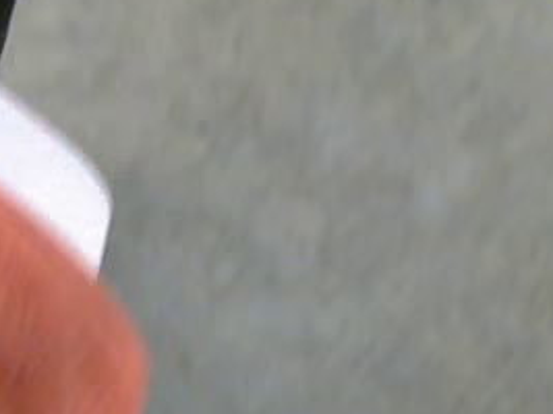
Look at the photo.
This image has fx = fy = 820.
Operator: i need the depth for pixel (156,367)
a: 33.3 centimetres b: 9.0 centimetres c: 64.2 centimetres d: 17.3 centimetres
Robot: c
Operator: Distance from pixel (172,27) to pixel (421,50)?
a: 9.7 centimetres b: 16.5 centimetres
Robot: b
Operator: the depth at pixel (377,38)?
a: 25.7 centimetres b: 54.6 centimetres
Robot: b
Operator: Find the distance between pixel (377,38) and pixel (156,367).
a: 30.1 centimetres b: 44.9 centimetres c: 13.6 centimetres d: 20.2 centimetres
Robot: a
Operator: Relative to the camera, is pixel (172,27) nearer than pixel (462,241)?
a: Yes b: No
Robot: a
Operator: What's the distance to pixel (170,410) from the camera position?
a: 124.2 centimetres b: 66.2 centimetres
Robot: b
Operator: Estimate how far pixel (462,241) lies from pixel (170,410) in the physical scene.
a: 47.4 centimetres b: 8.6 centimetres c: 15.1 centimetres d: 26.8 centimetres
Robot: d
